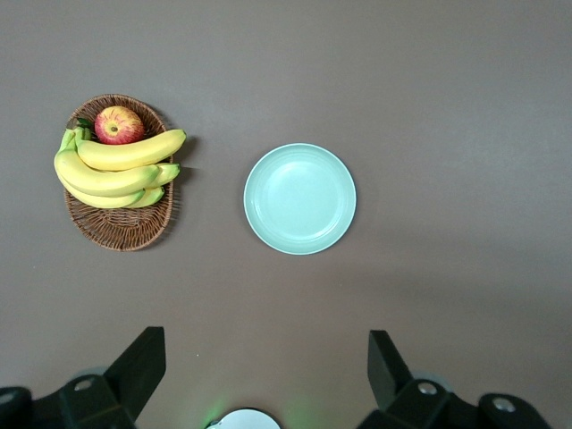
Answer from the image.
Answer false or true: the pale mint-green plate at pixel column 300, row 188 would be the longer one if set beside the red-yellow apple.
True

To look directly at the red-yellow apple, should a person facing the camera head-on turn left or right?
Right

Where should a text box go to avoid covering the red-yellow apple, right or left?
Right

